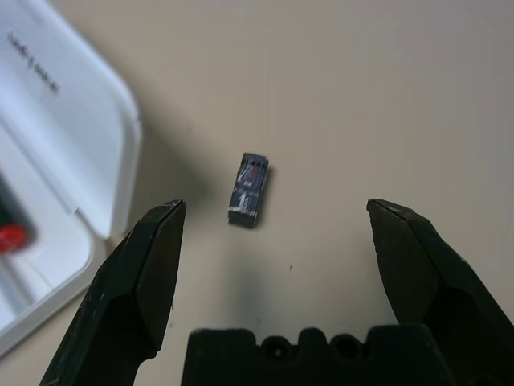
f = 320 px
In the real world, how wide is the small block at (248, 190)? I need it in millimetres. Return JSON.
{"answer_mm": 16}
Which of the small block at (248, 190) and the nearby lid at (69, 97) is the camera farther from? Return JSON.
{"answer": "small block"}
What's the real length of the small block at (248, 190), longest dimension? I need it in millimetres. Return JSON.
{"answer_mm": 43}
